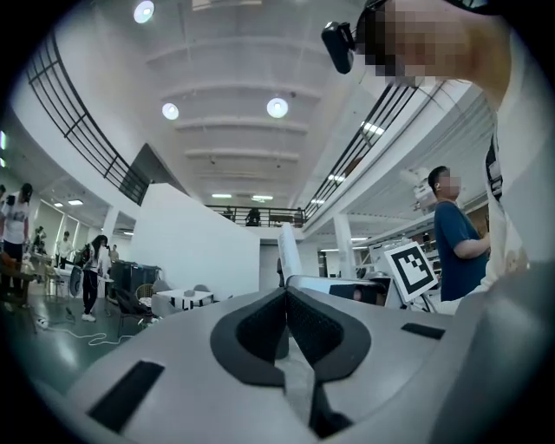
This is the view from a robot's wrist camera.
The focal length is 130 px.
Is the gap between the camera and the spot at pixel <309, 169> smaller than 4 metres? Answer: No.
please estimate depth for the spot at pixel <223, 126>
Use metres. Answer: Approx. 4.595 metres.
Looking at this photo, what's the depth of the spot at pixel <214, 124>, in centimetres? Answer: Approx. 441.2 centimetres.
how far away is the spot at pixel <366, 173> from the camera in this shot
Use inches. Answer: Approx. 81.3 inches.
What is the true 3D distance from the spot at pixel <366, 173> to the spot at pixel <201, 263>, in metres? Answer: Approx. 4.223 metres.
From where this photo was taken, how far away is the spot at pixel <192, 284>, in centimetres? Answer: Approx. 278.9 centimetres.
